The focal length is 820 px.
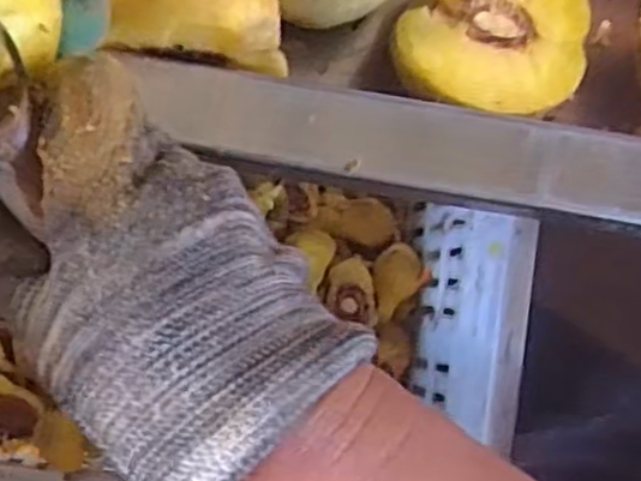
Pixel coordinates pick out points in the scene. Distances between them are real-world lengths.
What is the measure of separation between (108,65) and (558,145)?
13.9 cm

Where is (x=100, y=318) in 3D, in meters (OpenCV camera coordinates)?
(-0.048, 0.017, 0.175)

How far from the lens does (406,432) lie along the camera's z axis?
19.9cm

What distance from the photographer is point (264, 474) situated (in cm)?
17.9

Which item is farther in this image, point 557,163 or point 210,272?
point 557,163

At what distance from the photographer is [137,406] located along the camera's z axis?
0.178 m

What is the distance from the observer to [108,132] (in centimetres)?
17.9

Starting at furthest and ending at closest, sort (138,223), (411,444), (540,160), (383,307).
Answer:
(383,307) → (540,160) → (411,444) → (138,223)

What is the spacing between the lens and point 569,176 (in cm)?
26.0

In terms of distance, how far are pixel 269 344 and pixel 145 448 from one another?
0.119ft

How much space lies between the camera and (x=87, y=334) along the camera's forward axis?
17.7 centimetres

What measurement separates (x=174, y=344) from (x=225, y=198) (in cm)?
3.7

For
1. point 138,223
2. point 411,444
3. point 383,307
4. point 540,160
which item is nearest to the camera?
point 138,223

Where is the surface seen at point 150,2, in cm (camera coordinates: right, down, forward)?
(-4.6, -6.4, 21.8)

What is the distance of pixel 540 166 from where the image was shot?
0.259m

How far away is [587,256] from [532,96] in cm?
48.1

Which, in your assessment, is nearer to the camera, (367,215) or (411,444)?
(411,444)

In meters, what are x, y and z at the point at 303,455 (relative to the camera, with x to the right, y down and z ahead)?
(-0.004, 0.047, 0.181)

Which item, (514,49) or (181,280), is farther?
(514,49)

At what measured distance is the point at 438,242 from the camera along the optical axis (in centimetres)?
53.8

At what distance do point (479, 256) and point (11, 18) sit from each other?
0.338 metres

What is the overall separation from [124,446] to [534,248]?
0.312m

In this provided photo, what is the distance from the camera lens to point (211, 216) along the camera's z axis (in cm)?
18.6
